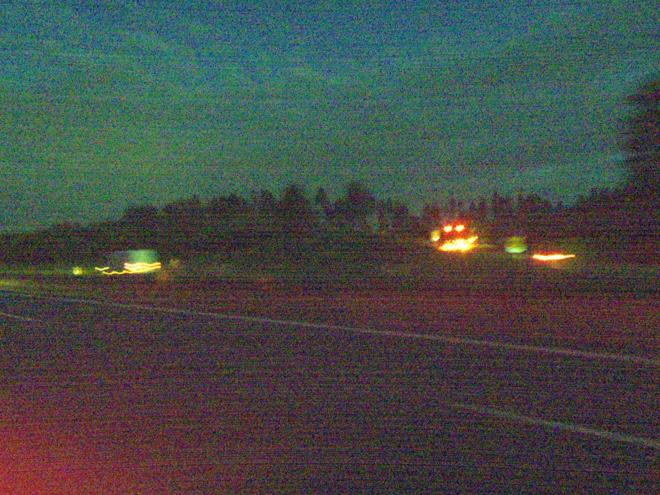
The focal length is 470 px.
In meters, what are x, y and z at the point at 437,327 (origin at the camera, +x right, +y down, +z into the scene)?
(2.28, 1.65, 10.01)

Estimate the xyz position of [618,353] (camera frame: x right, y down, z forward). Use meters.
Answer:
(4.28, 1.54, 7.12)

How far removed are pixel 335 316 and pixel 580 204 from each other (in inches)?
2563

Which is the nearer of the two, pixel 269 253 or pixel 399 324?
pixel 399 324

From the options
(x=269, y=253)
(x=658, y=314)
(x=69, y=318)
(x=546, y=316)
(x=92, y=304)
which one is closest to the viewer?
(x=658, y=314)

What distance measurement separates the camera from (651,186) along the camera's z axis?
4535 cm

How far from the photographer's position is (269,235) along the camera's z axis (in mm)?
79406

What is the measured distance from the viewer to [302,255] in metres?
47.0

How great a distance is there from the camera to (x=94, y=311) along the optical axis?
14682 millimetres

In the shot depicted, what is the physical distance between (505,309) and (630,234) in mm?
46490

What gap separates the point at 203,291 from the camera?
15686 mm

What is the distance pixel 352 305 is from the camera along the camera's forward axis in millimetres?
11716

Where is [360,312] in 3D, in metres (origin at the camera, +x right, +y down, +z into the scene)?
(0.72, 1.53, 11.41)

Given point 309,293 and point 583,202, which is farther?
point 583,202

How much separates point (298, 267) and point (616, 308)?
34764 millimetres

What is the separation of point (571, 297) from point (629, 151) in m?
46.6

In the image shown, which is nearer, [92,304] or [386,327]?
[386,327]

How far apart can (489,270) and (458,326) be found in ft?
73.8

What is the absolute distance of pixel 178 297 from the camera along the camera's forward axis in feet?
54.4

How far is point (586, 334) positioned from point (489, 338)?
161 cm

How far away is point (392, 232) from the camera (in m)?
46.6

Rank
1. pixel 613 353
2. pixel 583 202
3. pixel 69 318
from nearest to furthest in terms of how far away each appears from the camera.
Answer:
pixel 613 353, pixel 69 318, pixel 583 202

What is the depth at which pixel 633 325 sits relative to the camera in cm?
805
